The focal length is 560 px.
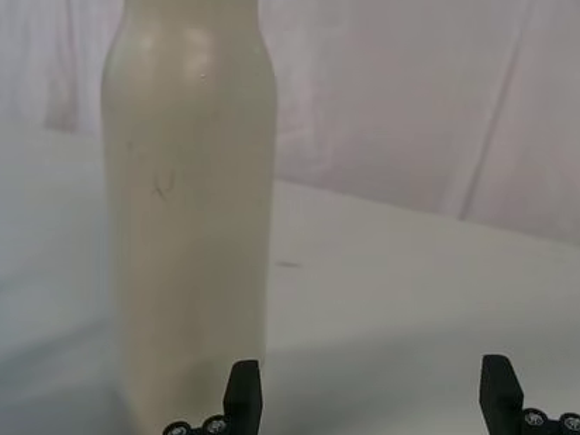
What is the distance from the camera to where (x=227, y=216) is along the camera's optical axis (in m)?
0.205

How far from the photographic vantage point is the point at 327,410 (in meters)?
0.287

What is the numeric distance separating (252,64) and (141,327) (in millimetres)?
111

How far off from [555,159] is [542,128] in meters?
0.033

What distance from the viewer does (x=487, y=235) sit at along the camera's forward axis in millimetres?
499

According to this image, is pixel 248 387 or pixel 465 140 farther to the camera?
pixel 465 140

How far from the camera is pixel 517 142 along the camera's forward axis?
20.52 inches

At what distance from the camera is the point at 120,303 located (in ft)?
0.756

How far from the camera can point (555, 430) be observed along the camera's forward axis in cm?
14.3

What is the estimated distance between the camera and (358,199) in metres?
0.568

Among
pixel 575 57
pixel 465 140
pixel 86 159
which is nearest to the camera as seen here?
pixel 575 57

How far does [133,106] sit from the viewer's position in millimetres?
191

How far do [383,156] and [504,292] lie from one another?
225 mm

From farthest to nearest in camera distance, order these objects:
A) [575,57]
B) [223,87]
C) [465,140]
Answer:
1. [465,140]
2. [575,57]
3. [223,87]

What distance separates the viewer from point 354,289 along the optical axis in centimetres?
40.0

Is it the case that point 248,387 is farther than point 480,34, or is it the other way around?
point 480,34

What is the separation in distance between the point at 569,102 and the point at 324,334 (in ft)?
1.087

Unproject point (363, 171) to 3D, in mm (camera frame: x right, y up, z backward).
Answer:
(81, 51, -601)

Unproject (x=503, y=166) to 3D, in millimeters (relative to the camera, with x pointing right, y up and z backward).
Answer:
(213, 51, -534)

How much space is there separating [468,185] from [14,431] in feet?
1.445

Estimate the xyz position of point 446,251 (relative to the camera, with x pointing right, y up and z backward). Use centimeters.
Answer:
(13.4, -2.9, -46.5)

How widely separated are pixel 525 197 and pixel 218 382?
0.410m

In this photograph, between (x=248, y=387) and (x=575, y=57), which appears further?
(x=575, y=57)
